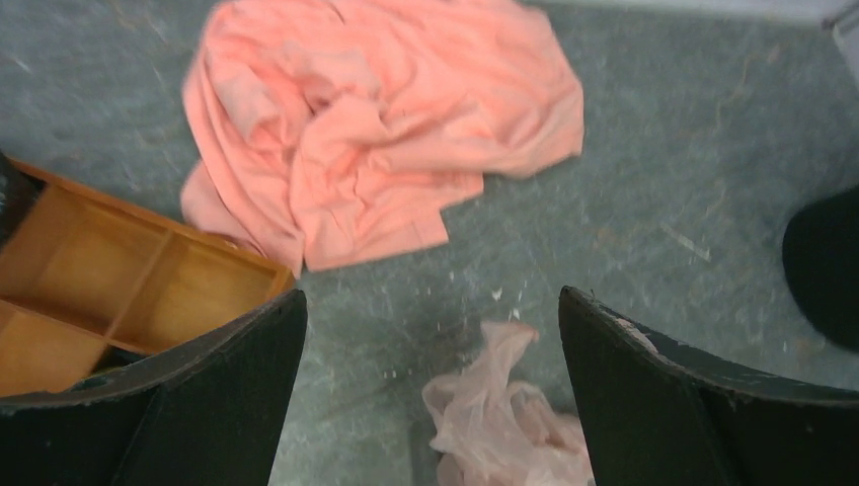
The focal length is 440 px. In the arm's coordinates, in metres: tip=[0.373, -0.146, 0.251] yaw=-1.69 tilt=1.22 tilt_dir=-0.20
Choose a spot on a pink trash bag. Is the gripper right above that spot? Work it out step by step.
Pink trash bag: at (511, 444)
Going straight down, the gripper lands at: (371, 355)
Offset right in the image: about 0.075 m
Offset up in the image: about -0.060 m
Image right, in the arm's axes = (cos(yaw), sin(yaw)) = (cos(-1.69), sin(-1.69)) = (-0.119, -0.993)
Image up, in the arm's axes = (-sin(yaw), cos(yaw)) = (0.993, -0.119)
Move = offset right * image right + offset up * image up = 0.075 * (-0.119, -0.993) + (-0.060) * (0.993, -0.119) = (-0.069, -0.067) m
Target = tip + move = (0.373, -0.146) + (-0.069, -0.067) = (0.304, -0.213) m
Distance to move = sqrt((-0.069)^2 + (-0.067)^2) = 0.096 m
Lined up (within 0.02 m)? 0.096 >= 0.02, so no
